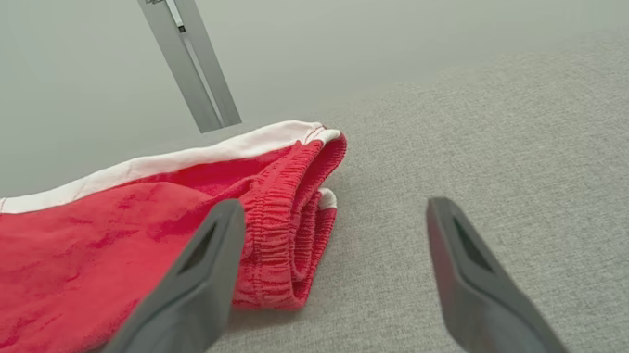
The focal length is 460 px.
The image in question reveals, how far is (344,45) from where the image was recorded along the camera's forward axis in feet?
2.393

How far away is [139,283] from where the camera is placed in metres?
0.240

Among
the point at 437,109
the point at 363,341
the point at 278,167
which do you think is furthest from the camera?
the point at 437,109

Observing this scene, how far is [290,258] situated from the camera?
217mm

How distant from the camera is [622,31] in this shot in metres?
0.433

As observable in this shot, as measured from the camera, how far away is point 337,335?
0.218m

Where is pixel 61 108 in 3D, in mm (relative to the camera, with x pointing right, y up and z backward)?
(-422, 113, -765)

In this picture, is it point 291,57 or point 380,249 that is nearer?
point 380,249

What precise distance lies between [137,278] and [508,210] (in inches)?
8.10

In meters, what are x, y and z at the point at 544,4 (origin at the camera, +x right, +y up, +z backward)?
(0.358, 0.268, -0.705)

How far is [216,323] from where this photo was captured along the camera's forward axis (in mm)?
86

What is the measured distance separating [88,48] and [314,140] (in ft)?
1.991

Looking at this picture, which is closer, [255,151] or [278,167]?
[278,167]

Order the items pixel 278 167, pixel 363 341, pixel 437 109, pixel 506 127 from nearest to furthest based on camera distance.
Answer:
pixel 363 341, pixel 278 167, pixel 506 127, pixel 437 109

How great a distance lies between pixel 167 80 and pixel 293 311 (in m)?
0.606

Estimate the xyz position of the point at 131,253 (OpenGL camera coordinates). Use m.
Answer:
(-0.102, -0.043, -0.255)

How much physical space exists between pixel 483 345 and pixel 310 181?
0.565 ft

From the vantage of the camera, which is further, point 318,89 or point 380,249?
point 318,89

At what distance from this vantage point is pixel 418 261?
0.242 metres

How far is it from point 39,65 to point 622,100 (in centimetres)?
78.2

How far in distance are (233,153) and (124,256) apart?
0.084 m

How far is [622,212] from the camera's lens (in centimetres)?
23.4

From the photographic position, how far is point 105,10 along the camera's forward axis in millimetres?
690
